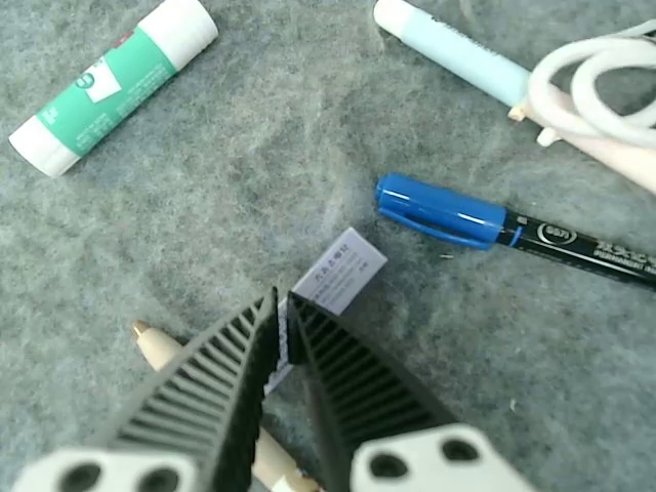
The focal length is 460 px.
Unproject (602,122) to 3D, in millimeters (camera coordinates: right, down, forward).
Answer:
(90, -41, 153)

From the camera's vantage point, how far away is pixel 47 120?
0.588ft

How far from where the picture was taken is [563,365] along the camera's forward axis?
147 mm

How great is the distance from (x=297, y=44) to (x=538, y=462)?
0.174 metres

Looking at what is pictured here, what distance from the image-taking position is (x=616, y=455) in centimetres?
14.0

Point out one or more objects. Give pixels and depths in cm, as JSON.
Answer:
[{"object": "beige stick", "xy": [154, 342], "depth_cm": 16.1}, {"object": "small grey eraser", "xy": [341, 284], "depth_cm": 15.3}]

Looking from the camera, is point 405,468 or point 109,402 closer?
point 405,468

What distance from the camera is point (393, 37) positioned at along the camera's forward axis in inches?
7.21

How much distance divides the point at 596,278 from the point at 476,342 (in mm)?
44

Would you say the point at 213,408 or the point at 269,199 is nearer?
the point at 213,408

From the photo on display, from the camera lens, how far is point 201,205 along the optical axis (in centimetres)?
18.0

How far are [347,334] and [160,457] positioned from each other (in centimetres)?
5.3

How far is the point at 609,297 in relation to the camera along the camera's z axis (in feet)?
0.490

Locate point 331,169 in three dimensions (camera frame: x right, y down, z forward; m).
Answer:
(0.002, -0.030, 0.175)

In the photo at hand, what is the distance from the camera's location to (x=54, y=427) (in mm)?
168

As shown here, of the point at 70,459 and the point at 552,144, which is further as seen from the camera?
the point at 552,144

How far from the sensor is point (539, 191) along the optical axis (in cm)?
16.0

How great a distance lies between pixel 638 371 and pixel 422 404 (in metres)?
0.096
